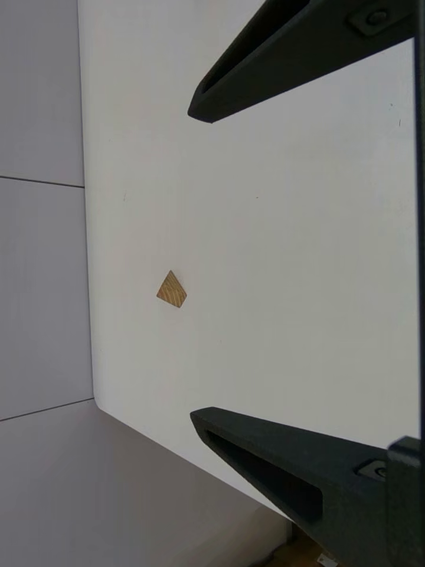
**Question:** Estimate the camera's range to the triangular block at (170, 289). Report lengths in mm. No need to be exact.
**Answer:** 497 millimetres.

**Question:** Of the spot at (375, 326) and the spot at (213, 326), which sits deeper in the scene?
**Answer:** The spot at (213, 326).

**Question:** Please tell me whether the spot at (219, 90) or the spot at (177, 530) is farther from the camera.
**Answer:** The spot at (177, 530).

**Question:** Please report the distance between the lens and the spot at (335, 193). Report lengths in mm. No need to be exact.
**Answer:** 322 millimetres.

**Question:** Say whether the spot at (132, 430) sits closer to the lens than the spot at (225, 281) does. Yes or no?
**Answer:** No.

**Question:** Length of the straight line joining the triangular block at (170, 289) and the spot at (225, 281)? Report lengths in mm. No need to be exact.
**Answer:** 97 millimetres.

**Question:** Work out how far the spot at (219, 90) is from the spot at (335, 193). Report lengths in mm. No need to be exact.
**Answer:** 239 millimetres.

